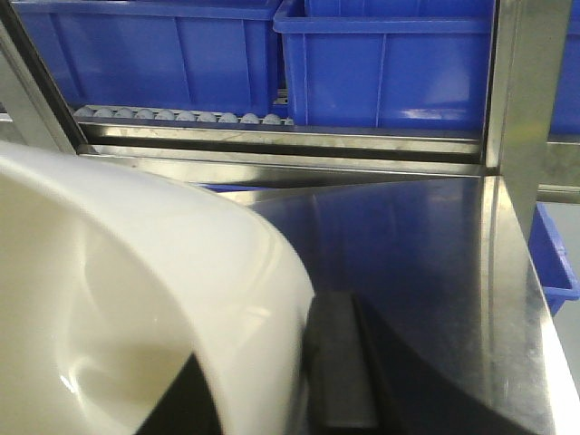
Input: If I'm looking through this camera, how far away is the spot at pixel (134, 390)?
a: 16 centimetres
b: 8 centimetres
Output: a
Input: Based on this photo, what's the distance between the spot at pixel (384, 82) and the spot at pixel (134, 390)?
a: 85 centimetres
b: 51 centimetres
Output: b
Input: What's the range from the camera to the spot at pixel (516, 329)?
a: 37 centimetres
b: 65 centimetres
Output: a
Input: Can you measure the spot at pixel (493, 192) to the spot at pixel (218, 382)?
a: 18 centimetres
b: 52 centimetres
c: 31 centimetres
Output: b
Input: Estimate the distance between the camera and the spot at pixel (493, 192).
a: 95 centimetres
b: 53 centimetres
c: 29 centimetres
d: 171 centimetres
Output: b
